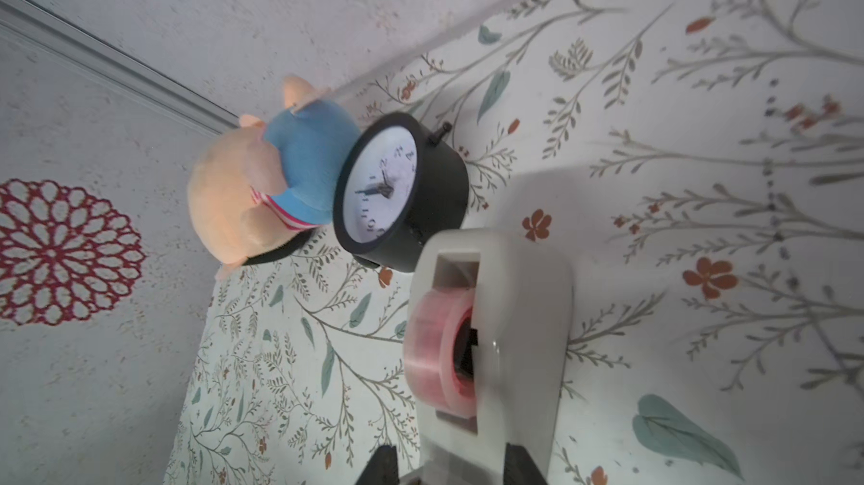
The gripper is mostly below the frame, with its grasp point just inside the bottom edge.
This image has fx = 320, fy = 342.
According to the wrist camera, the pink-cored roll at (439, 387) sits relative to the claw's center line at 0.3 inches up.
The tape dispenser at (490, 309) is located 1.9 inches from the end effector's fingertips.
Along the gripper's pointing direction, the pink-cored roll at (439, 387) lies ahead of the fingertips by 0.9 inches.
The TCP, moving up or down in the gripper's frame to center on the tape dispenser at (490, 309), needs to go 1.1 inches up.
